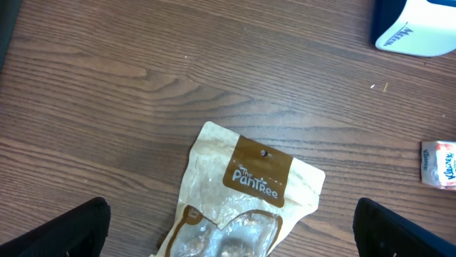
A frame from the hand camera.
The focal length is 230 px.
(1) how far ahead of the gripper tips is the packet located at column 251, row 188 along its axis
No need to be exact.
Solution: 14 centimeters
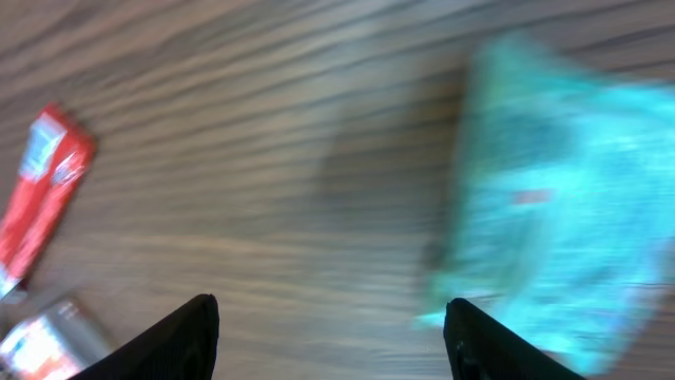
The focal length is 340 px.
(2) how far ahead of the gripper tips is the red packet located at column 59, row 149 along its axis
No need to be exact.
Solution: 10 centimeters
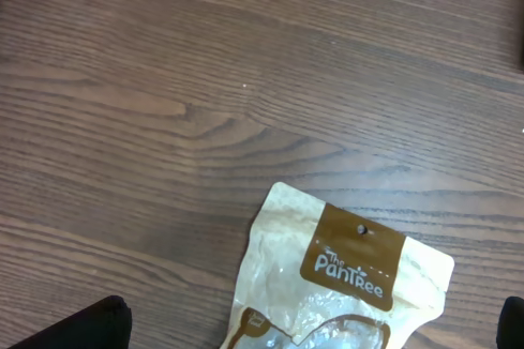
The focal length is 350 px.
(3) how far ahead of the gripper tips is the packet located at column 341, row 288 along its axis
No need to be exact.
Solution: 14 centimeters
